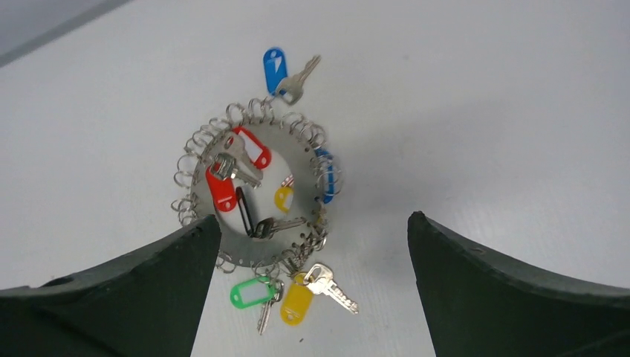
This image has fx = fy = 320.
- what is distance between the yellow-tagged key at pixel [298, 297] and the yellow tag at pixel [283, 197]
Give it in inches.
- 3.5in
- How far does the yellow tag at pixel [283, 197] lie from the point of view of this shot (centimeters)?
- 29.1cm
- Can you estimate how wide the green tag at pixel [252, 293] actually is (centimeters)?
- 2.2cm
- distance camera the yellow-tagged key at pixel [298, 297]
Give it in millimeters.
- 281mm
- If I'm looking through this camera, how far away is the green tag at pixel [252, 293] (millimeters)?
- 294mm
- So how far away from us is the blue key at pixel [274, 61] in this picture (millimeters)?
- 305mm
